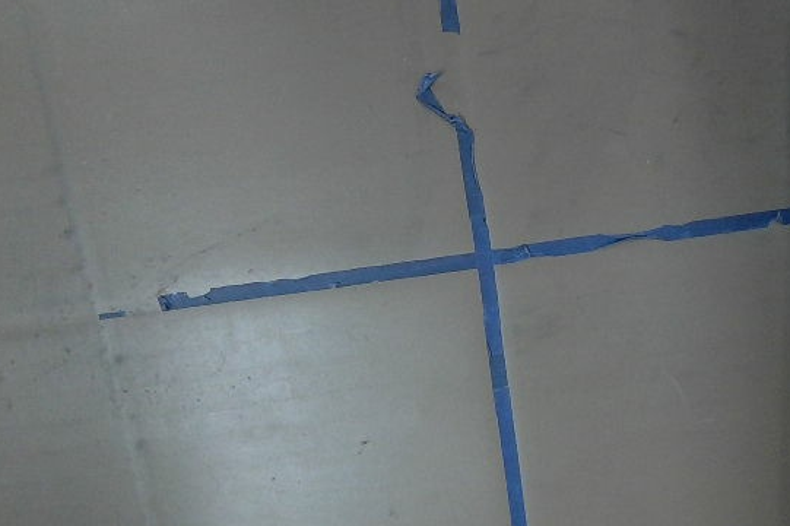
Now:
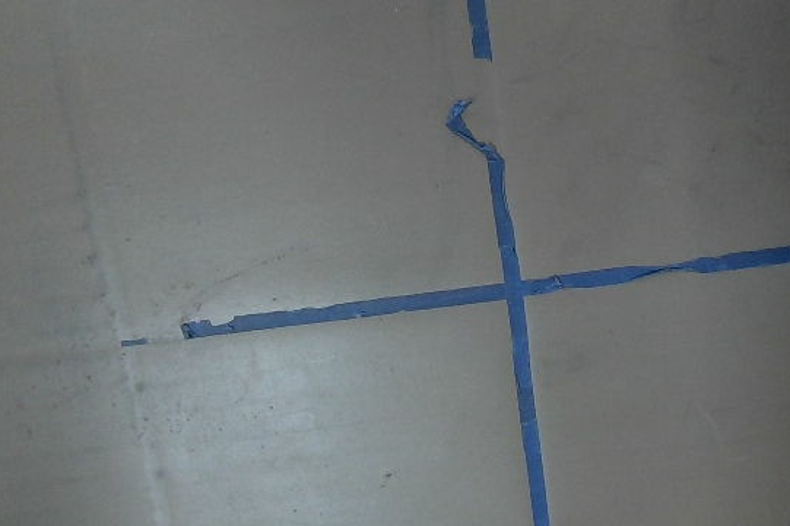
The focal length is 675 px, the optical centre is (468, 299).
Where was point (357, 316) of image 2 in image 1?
[332, 286]
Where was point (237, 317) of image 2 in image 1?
[213, 289]
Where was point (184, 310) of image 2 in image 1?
[161, 282]
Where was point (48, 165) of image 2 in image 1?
[24, 140]
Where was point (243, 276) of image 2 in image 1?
[218, 248]
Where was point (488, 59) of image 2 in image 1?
[456, 32]
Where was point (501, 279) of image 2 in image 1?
[472, 249]
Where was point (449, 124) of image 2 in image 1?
[419, 97]
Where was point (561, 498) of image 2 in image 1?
[533, 462]
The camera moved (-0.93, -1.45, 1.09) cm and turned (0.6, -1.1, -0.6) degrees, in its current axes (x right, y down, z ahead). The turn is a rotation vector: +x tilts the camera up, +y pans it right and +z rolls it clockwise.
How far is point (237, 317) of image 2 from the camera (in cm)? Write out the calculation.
Same point in image 1: (213, 289)
Lens distortion: small
Corrected for the turn = (213, 289) rotated by (-0.6, 1.1, 0.6) degrees = (228, 294)
Disparity in y = 294 - 317 = -23 px
Pixels from centre = 294 - 299 = -5 px
Depth = (focal length * move down - pixels from centre * move ahead) / disparity = (675 * (-1.45) - (-5) * 1.09) / (-23) = (-978.75 - (-5.45)) / (-23) = -973.3 / (-23) = 42.3 cm
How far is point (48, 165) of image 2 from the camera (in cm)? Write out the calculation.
Same point in image 1: (24, 140)
Lens distortion: small
Corrected for the turn = (24, 140) rotated by (-0.6, 1.1, 0.6) degrees = (45, 145)
Disparity in y = 145 - 165 = -20 px
Pixels from centre = 145 - 299 = -154 px
Depth = (focal length * move down - pixels from centre * move ahead) / disparity = (675 * (-1.45) - (-154) * 1.09) / (-20) = (-978.75 - (-167.86)) / (-20) = -810.89 / (-20) = 40.5 cm
